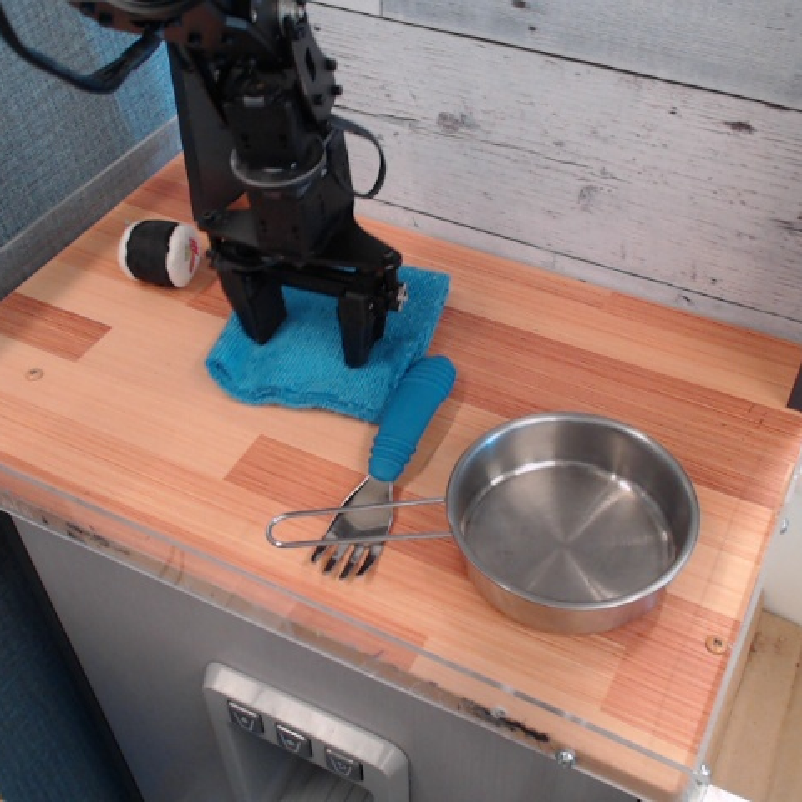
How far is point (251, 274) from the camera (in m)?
0.488
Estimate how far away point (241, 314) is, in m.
0.502
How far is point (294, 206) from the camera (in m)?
0.434
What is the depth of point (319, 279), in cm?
47.2
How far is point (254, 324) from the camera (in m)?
0.504
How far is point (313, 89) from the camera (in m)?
0.400
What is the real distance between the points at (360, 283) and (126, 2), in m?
0.178
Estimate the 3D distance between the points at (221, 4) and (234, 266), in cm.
17.8
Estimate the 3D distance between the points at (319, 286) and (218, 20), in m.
0.162
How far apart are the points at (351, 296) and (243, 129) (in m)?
0.088
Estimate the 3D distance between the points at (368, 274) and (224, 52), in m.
0.123
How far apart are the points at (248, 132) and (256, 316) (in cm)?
11.3
